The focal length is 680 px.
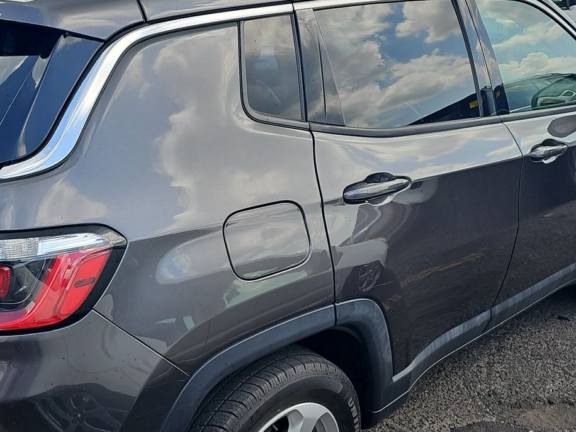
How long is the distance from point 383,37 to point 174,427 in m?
1.45

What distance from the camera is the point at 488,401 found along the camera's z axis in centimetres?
313

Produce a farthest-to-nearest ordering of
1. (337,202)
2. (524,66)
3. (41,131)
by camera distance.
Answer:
1. (524,66)
2. (337,202)
3. (41,131)

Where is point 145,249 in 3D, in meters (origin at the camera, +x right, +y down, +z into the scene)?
(-0.32, 0.08, 1.55)

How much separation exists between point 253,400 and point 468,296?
3.77 feet

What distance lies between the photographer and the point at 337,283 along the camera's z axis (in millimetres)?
1977

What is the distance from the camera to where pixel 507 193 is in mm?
2661

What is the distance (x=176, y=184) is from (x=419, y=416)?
1.87 meters

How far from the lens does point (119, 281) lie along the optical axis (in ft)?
4.96

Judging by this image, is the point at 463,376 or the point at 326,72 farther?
the point at 463,376

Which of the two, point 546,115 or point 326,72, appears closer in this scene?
point 326,72

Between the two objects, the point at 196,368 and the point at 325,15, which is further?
the point at 325,15

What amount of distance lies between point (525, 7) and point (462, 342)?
1441 mm

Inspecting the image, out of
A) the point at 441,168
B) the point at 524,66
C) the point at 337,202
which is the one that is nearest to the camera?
the point at 337,202

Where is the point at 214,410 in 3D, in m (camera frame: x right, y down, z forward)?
(-0.19, 0.50, 1.75)

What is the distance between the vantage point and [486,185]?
8.36 feet

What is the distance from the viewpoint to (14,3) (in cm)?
162

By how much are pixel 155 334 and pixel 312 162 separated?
26.9 inches

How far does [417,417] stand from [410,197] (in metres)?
1.23

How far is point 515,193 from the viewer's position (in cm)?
271

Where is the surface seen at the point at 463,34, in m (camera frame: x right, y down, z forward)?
(0.66, -0.69, 2.64)

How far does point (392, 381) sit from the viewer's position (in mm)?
2330

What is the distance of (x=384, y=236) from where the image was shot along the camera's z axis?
2.12 m
